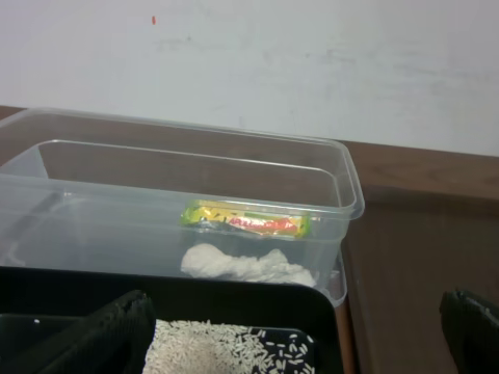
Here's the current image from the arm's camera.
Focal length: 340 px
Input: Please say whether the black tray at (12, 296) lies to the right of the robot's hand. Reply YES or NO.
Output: NO
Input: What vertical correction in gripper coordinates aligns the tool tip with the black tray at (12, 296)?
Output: down 11cm
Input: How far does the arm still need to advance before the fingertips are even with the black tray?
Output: 12cm
